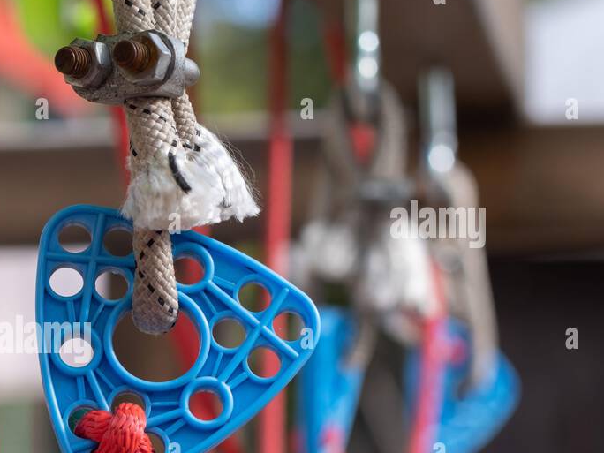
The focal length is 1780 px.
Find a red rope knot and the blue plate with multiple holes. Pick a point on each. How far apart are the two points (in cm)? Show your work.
Red rope knot: at (117, 436), depth ≈ 69.6 cm
Blue plate with multiple holes: at (207, 303), depth ≈ 72.3 cm
Gap across the image ≈ 6.5 cm
Depth gap = 72.3 - 69.6 = 2.7 cm
Distance = √(gap across the image² + depth gap²) = √(6.5² + 2.7²) = 7.0 cm
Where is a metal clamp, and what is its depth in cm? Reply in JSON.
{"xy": [127, 66], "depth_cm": 68.3}
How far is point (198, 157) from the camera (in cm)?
69.6
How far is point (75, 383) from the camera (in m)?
0.731
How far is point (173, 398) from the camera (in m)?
0.718
